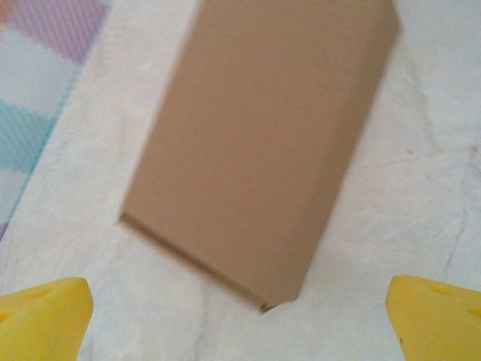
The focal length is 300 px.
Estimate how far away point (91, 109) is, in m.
0.361
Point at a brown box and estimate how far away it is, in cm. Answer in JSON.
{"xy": [256, 131], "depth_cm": 18.2}
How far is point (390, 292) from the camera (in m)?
0.092
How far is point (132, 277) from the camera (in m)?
0.278
